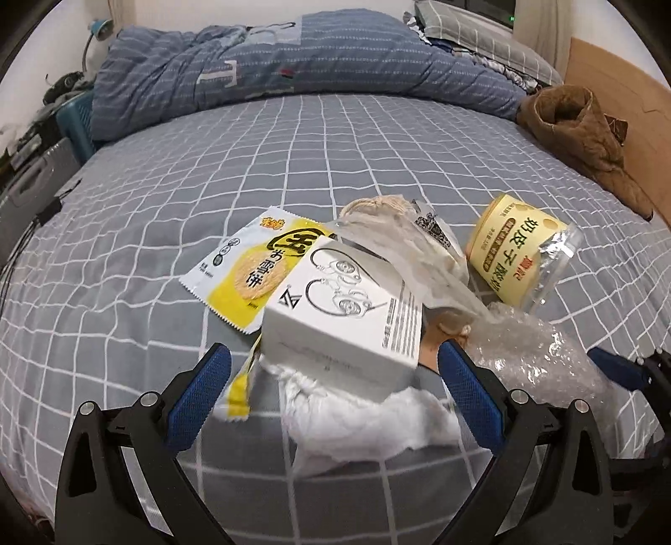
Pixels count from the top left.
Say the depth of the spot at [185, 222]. Roughly 8.8 in
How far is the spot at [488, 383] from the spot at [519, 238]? Roughly 4.0 in
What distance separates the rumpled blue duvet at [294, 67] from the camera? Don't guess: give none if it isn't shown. Roughly 20.5 in
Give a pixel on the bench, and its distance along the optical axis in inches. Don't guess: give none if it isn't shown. none
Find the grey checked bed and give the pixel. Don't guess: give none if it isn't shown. [146, 218]
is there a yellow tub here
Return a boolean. True
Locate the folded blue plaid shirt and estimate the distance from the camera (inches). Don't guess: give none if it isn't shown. none
